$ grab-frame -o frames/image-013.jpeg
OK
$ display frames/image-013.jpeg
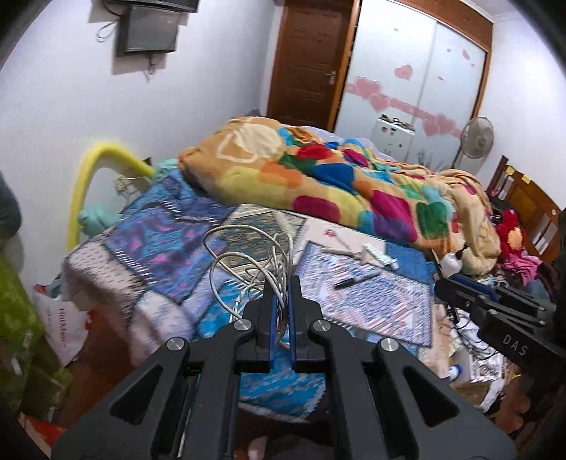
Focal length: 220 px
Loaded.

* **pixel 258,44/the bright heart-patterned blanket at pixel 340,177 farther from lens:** pixel 258,44
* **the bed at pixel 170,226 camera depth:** 0.456 metres
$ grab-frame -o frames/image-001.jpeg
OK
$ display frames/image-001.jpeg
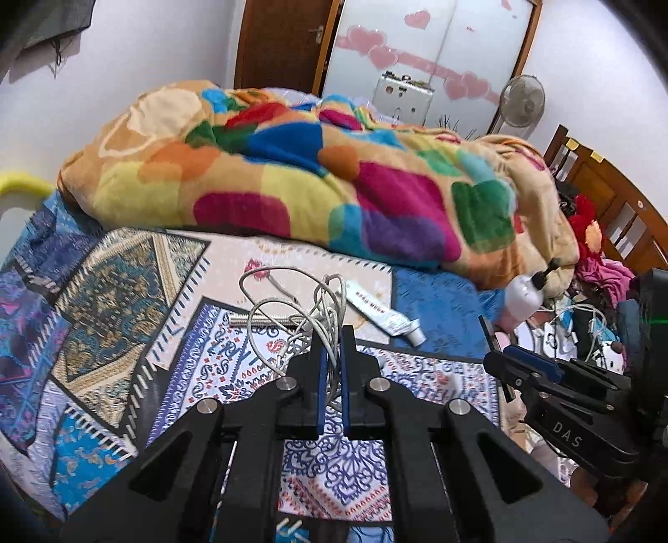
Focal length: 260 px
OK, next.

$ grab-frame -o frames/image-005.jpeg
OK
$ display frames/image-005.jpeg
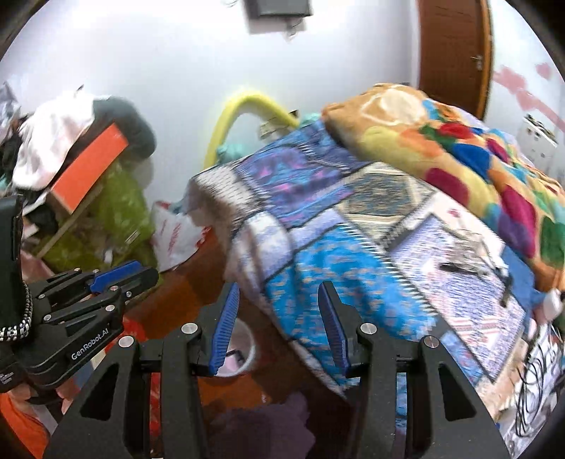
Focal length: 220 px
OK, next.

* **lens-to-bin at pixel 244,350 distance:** 0.670 metres
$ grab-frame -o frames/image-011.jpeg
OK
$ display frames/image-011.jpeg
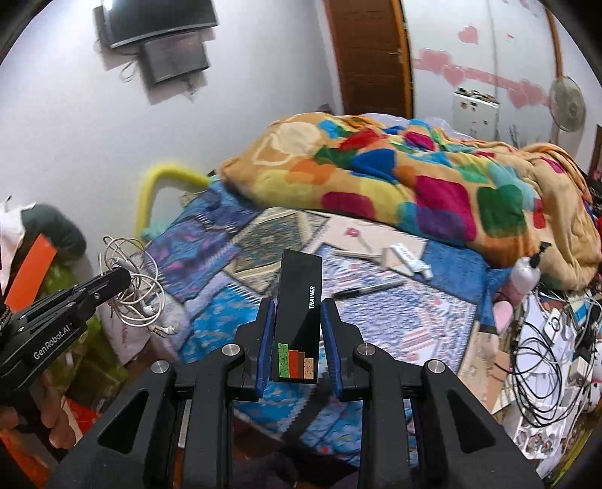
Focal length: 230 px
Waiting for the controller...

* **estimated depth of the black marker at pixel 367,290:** 0.367 metres
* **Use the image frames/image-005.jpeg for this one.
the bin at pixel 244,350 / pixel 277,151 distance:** 0.641 metres
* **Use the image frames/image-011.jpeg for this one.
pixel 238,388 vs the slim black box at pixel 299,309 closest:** pixel 238,388
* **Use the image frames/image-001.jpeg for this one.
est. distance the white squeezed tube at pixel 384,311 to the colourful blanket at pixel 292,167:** 0.246 metres
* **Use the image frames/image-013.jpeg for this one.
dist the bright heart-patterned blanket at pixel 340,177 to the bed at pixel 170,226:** 0.516 metres
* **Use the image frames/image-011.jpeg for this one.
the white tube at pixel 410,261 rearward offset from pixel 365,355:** 0.320 metres
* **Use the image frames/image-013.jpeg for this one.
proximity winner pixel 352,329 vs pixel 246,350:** pixel 246,350
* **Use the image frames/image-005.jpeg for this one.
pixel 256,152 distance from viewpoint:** 0.558 metres
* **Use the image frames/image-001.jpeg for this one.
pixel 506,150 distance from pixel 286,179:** 0.571 metres
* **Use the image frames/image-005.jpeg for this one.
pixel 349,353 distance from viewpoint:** 0.067 metres
